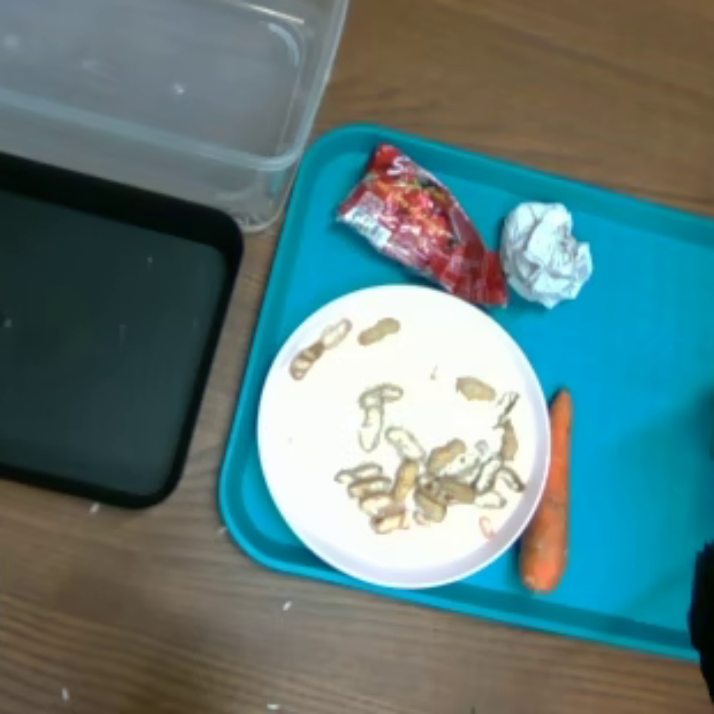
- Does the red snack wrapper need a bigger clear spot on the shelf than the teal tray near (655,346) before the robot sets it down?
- No.
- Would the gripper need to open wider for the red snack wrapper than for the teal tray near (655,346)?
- No.
